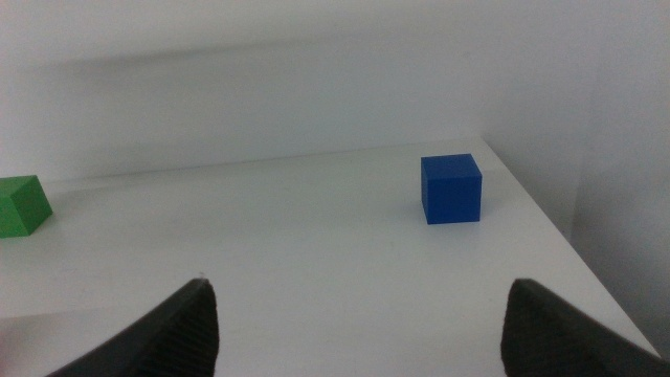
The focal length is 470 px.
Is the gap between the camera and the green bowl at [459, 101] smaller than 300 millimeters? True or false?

can't see any green bowl

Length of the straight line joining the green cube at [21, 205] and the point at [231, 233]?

239 millimeters

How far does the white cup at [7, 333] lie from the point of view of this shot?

not in view

